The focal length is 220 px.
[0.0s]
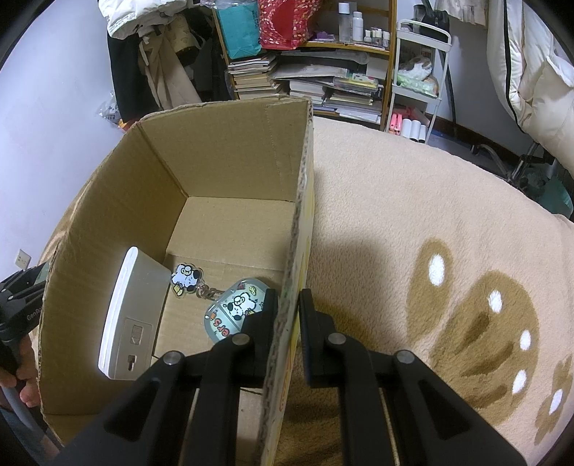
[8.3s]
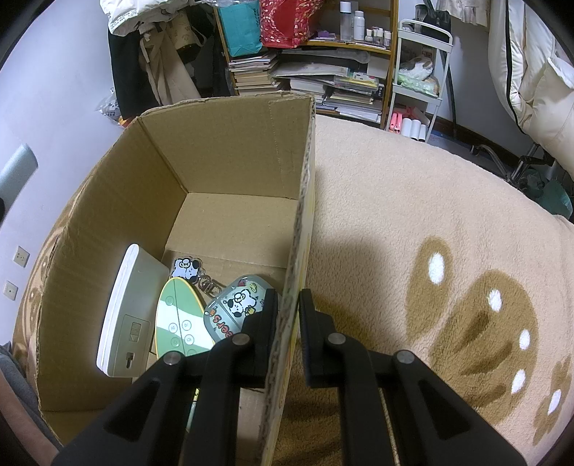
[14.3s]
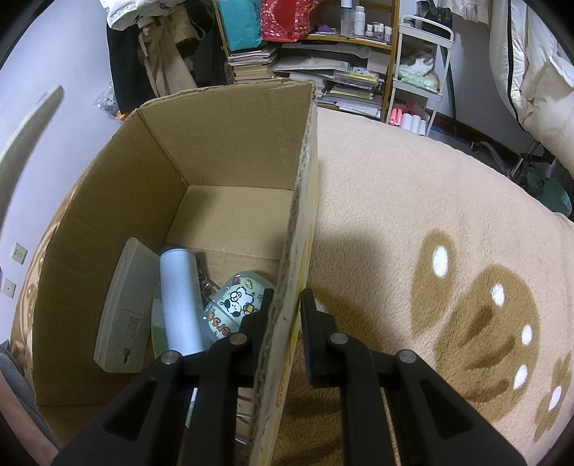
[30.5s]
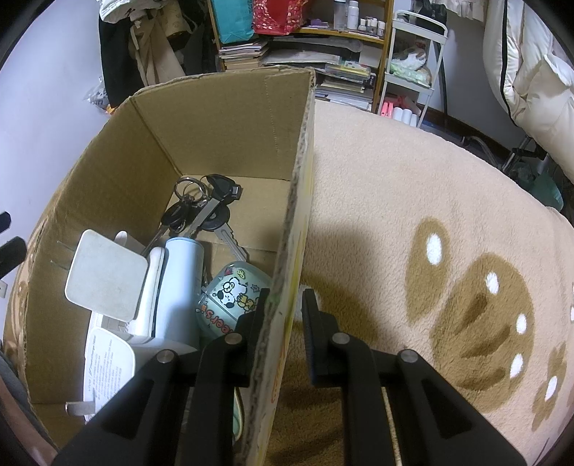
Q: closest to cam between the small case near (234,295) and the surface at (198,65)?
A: The small case near (234,295).
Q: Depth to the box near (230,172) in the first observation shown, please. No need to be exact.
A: 185 mm.
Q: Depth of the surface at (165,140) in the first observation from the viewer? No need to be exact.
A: 155 mm.
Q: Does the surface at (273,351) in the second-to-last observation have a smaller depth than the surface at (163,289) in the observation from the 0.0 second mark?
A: Yep.
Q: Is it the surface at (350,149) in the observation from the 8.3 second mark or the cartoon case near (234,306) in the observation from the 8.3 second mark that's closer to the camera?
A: The cartoon case near (234,306) in the observation from the 8.3 second mark.
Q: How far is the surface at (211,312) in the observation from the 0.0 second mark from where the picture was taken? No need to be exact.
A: 146 mm.
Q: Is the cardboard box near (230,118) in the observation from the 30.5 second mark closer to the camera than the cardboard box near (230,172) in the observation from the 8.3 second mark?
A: Yep.
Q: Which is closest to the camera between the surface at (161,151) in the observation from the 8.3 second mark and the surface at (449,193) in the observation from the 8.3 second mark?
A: The surface at (161,151) in the observation from the 8.3 second mark.
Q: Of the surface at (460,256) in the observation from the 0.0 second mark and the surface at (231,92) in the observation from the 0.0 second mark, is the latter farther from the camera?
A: Yep.
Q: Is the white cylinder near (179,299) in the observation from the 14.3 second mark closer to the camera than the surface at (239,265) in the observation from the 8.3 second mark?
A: Yep.
